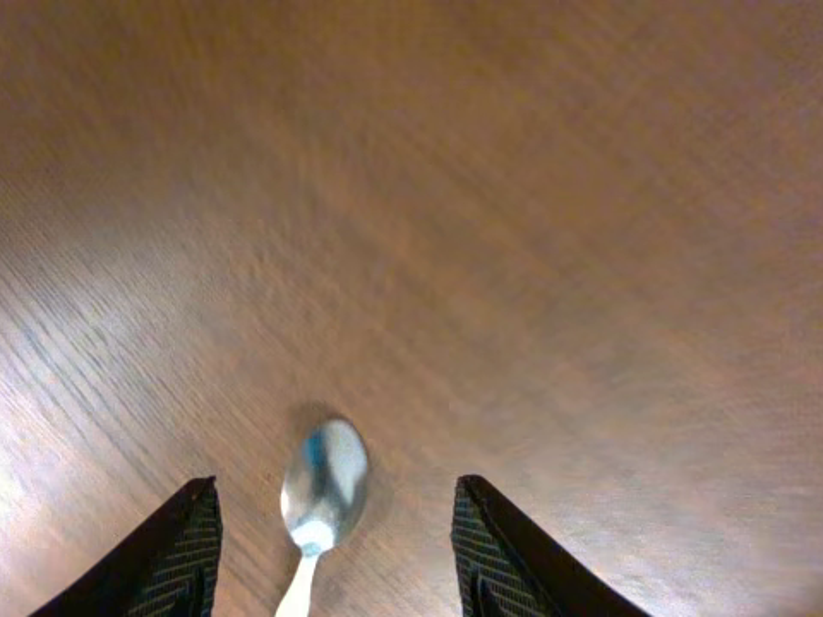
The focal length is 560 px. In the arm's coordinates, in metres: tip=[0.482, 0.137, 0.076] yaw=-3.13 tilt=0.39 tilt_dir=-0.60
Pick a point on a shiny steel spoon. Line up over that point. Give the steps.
Shiny steel spoon: at (330, 465)
Where the gripper would land: (422, 365)
Error right in the image: about -0.030 m
Error up in the image: about -0.040 m
Image right, in the arm's axes = (cos(yaw), sin(yaw)) = (cos(-3.13), sin(-3.13)) = (-1.000, -0.012)
Image up, in the arm's axes = (-sin(yaw), cos(yaw)) = (0.012, -1.000)
Move = error right * image right + error up * image up = -0.030 * (-1.000, -0.012) + (-0.040) * (0.012, -1.000) = (0.030, 0.040) m
Goal = tip + move = (0.482, 0.137) + (0.030, 0.040) = (0.512, 0.177) m
Distance to move = sqrt(0.030^2 + 0.040^2) = 0.050 m
Already lined up (within 0.02 m)? 0.050 >= 0.02, so no
